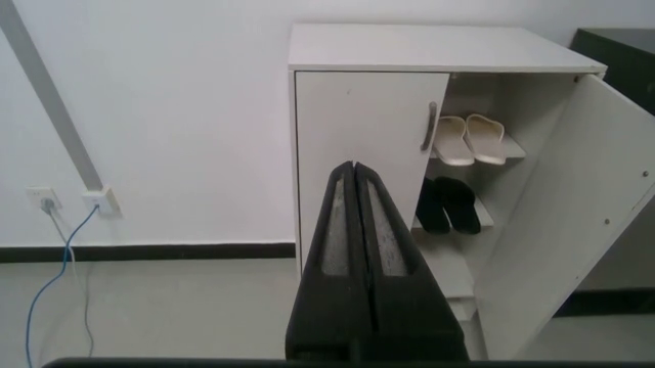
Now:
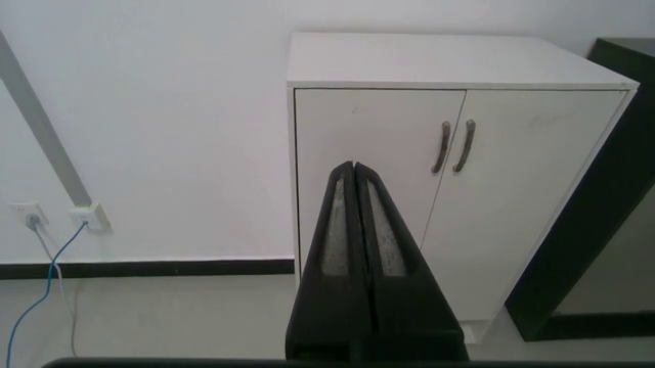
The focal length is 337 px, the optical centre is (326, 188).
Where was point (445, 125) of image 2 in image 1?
[432, 105]
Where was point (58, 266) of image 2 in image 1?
[72, 249]
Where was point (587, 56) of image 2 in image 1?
[569, 45]
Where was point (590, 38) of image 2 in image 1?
[572, 28]
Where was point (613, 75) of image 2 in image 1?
[585, 59]
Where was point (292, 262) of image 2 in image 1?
[293, 246]
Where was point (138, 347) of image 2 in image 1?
[148, 324]
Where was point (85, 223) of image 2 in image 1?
[97, 206]
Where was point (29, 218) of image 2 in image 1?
[44, 202]
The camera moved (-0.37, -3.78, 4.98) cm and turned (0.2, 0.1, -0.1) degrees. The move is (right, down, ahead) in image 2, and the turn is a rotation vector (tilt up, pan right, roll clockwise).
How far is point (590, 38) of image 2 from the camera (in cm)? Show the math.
In image 1: (572, 28)
Lens distortion: small
Corrected for the turn = (572, 28) rotated by (-0.2, -0.1, 0.1) degrees = (571, 30)
Parallax in x = 571 - 590 = -19 px
Pixels from centre = 571 - 326 = 245 px
Depth = (focal length * move right - pixels from centre * move ahead) / parallax = (337 * (-0.37) - 245 * 4.98) / (-19) = (-124.69 - 1220.1) / (-19) = -1344.79 / (-19) = 70.8 cm
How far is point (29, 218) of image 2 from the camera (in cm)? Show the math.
In image 1: (44, 202)
Lens distortion: small
Corrected for the turn = (44, 202) rotated by (-0.2, -0.1, 0.1) degrees = (43, 203)
Parallax in y = 203 - 218 = -15 px
Pixels from centre = 203 - 188 = 15 px
Depth = (focal length * move down - pixels from centre * move ahead) / parallax = (337 * (-3.78) - 15 * 4.98) / (-15) = (-1273.86 - 74.7) / (-15) = -1348.56 / (-15) = 89.9 cm
